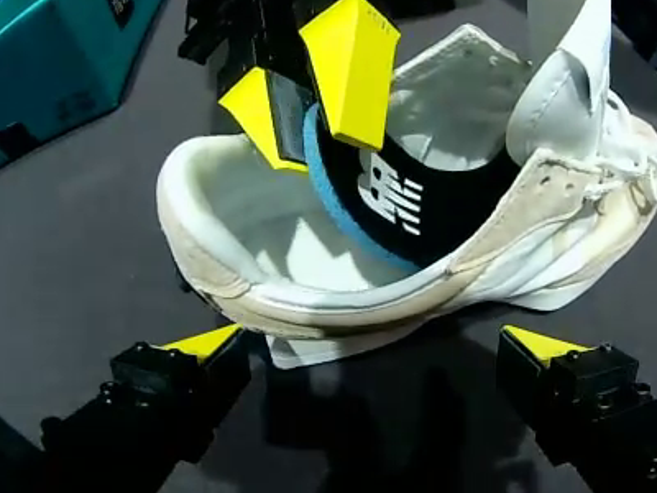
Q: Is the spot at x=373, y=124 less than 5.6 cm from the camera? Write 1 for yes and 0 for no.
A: 0
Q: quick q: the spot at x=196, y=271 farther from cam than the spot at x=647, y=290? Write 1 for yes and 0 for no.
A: 0
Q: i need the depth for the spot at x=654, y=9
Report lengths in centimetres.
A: approx. 61.4 cm
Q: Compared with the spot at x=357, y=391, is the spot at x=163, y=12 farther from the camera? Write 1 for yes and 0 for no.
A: 1
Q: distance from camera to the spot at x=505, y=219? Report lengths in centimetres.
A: approx. 9.2 cm
